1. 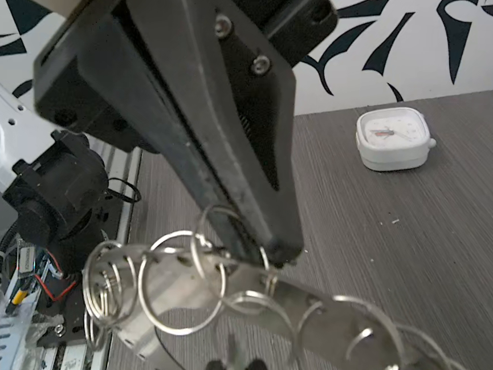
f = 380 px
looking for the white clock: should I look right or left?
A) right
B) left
A)
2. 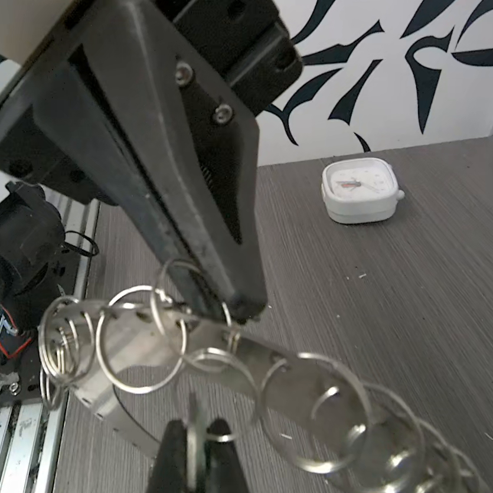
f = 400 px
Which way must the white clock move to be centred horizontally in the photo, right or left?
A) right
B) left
B)
